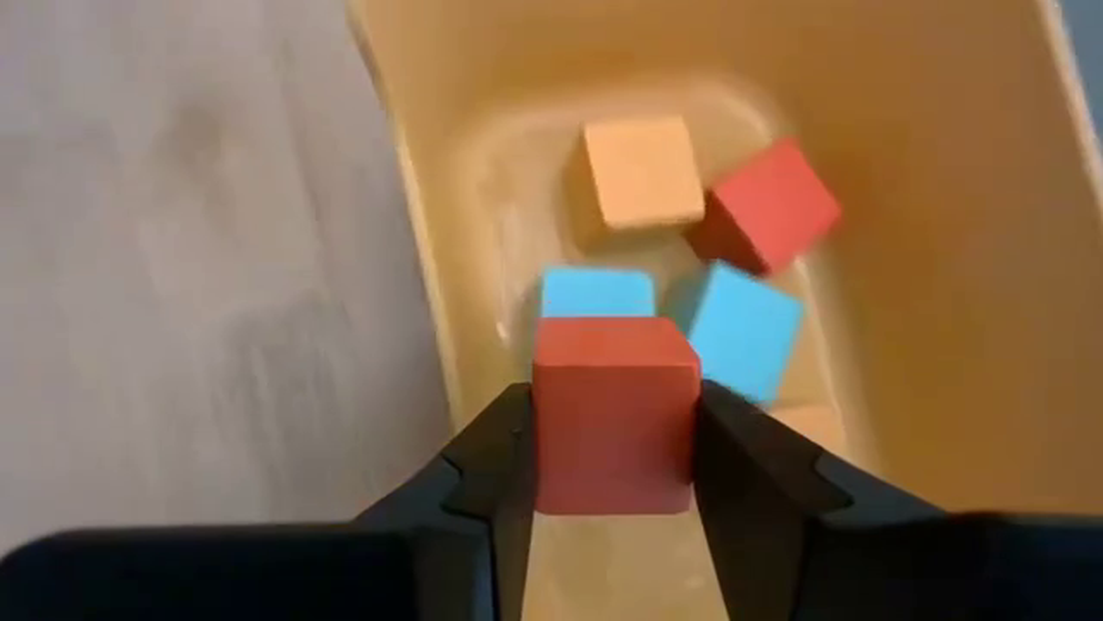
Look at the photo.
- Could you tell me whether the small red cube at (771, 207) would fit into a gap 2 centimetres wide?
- No.
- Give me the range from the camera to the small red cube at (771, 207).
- 15.4 centimetres.
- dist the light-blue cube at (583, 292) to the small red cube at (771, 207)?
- 5.9 centimetres.
